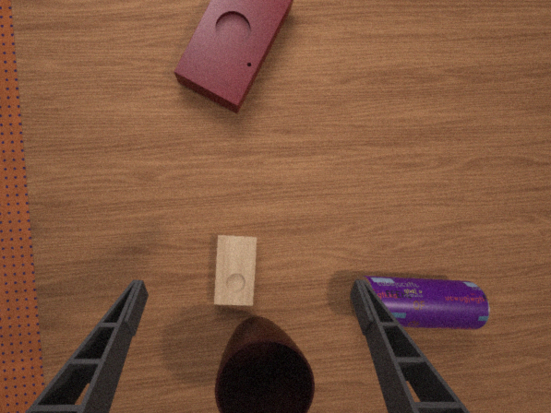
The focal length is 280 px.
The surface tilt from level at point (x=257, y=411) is 83 degrees.
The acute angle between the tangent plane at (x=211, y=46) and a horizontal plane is 0 degrees.
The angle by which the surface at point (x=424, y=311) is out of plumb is 87 degrees.
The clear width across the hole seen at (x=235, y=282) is 2.2 cm.
